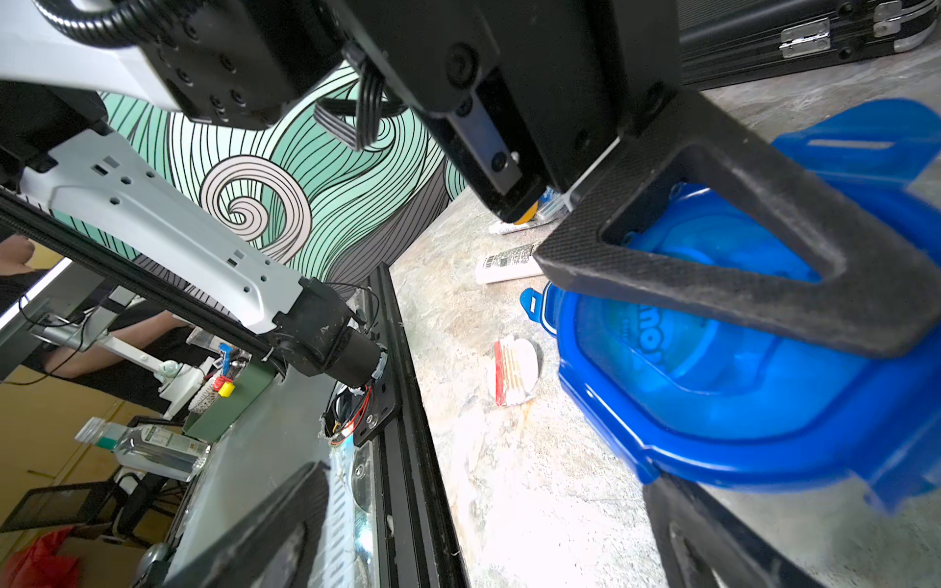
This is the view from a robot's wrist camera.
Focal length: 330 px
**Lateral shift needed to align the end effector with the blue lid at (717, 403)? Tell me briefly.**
Probably 2 in to the right.

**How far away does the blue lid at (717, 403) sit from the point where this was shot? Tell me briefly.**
Around 3 in.

